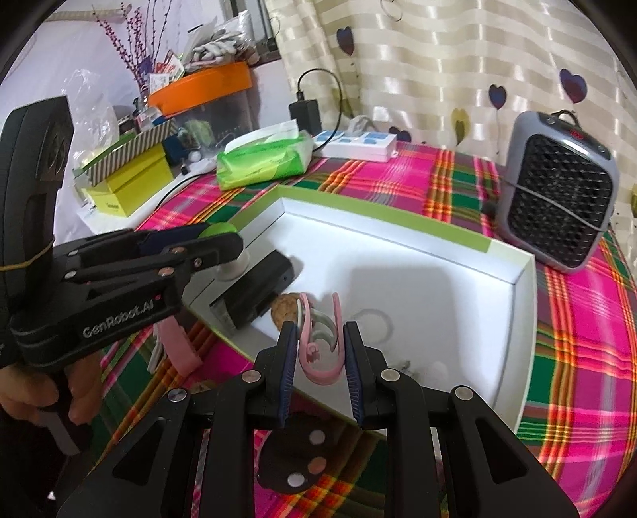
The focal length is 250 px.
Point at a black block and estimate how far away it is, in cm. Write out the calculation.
Position in the image: (255, 295)
Opposite edges: (220, 323), (291, 261)
Apparent size = √((291 - 220)² + (323 - 261)²) = 94 px
Physical size ≈ 6.6 cm
Depth = focal length × physical size / apparent size = 250 × 6.6 / 94 = 17.6 cm
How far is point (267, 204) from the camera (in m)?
0.235
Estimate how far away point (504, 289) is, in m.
0.151
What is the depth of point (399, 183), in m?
0.284
